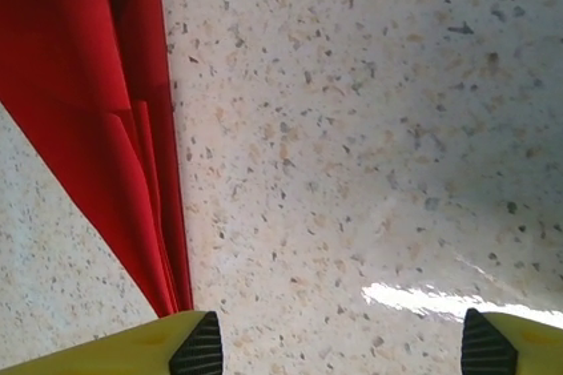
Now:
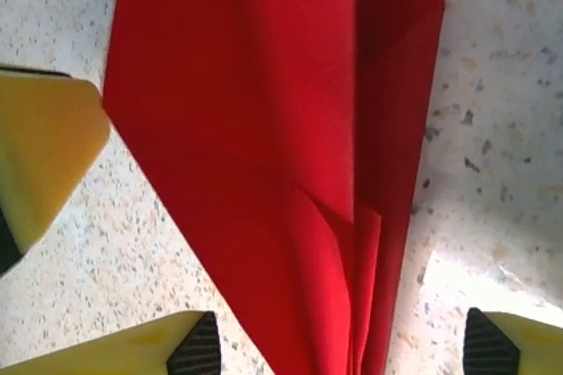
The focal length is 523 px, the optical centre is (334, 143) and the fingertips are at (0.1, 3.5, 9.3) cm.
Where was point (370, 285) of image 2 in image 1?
[151, 152]
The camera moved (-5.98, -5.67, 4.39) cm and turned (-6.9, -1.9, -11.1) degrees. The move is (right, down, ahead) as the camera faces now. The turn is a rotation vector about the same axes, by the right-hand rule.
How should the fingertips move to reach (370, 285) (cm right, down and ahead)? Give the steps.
In image 1: (151, 152)
Lens distortion: small
Without the rotation = (151, 152) rotated by (6.9, 1.9, 11.1) degrees = (176, 56)
Shift in y = 56 − 285 = -229 px
Pixels from centre = 56 − 143 = -87 px
Depth = (focal length × move down − pixels from centre × move ahead) / shift = (523 × (-5.67) − (-87) × 4.39) / (-229) = (-2965.41 − (-381.93)) / (-229) = -2583.48 / (-229) = 11.3 cm
Right of the camera = (x − centre x) × depth / focal length = (370 − 334) × 11.3 / 523 = 0.8 cm
Down from the camera = (y − centre y) × depth / focal length = (285 − 143) × 11.3 / 523 = 3.1 cm
Offset = (right, down, depth) − fingertips = (0.8, 3.1, 11.3) − (0.1, 3.5, 9.3) = (0.7, -0.4, 2.0) cm
If I closed now, would that point be between the fingertips? no
